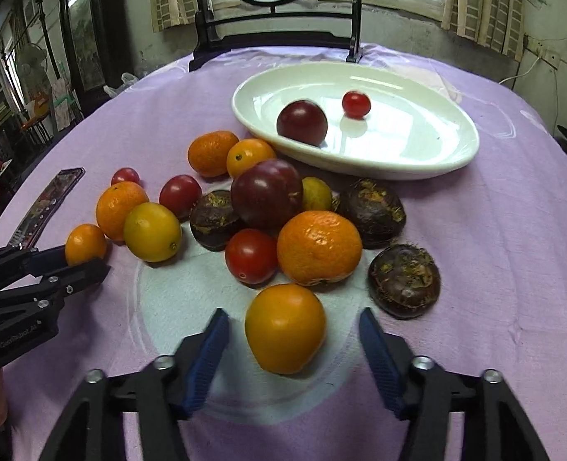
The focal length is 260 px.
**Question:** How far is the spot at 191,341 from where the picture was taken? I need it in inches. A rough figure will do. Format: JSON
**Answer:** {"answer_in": 3}

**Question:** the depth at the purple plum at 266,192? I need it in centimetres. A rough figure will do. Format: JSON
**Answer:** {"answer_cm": 13}

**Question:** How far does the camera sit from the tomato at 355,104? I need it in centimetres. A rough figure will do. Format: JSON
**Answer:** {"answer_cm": 23}

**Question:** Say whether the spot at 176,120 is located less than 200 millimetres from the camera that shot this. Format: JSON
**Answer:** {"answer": false}

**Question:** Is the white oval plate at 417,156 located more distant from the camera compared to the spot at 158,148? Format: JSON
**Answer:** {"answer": false}

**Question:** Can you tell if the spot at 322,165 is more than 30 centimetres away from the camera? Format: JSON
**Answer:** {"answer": false}

